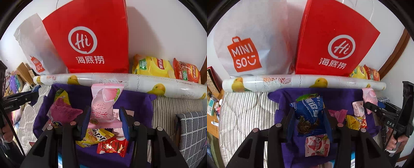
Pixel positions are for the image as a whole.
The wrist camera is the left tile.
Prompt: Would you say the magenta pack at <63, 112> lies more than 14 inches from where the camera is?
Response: no

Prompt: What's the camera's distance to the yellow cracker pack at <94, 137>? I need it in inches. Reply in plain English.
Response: The camera is 5.5 inches from the yellow cracker pack at <94, 137>.

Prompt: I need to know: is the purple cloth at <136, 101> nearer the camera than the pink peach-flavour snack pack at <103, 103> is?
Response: no

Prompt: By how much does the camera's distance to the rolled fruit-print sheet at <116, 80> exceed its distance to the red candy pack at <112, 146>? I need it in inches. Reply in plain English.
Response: That's about 2.5 inches.

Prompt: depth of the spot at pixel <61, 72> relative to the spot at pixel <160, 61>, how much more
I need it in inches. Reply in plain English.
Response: Just about 3.1 inches.

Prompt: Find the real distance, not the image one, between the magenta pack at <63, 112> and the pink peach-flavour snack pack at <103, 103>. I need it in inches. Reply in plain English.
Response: Just about 4.8 inches.

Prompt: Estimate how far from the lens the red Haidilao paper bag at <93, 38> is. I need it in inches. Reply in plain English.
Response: That's 6.3 inches.

